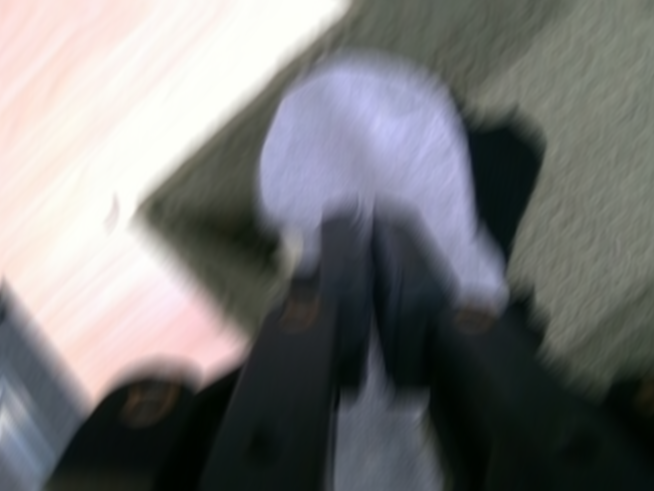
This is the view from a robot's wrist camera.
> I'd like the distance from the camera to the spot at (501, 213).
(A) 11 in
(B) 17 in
A
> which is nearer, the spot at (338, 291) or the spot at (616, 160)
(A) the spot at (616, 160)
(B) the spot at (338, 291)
B
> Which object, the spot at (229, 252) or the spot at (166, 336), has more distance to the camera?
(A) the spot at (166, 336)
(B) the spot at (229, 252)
A
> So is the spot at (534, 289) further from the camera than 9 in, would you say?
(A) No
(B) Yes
B
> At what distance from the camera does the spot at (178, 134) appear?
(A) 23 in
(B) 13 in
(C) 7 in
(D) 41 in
B
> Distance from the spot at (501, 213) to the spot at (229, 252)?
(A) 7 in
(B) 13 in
A
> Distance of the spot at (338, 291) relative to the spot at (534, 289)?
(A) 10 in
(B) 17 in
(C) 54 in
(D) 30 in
A
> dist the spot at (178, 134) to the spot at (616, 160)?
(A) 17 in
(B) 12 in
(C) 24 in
B
